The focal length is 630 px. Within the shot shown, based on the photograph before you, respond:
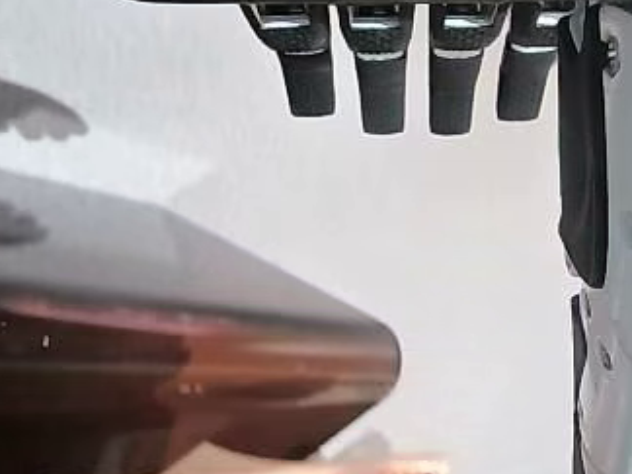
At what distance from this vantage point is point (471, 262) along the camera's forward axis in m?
0.642

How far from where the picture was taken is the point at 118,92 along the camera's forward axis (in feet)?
1.321

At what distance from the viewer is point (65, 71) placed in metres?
0.383

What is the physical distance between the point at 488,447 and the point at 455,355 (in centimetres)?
12.8

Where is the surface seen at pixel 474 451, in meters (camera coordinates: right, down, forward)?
(0.170, 0.226, 0.678)

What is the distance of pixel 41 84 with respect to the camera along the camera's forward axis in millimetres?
377

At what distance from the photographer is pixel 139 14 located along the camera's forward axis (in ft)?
1.323

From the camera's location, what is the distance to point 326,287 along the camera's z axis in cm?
52.8

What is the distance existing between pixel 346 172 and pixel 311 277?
0.296ft

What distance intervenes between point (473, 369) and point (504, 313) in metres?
0.075

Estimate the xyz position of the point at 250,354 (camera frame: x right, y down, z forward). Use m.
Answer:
(-0.024, 0.044, 0.258)

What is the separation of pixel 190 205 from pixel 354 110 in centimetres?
16.2

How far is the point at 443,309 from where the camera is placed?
2.049 feet

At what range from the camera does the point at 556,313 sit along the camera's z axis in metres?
0.763

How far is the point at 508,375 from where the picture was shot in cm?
70.7

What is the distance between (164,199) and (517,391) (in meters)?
0.484

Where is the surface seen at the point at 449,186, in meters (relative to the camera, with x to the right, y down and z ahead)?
(0.131, -0.050, 0.610)

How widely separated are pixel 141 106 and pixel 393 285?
0.890 feet
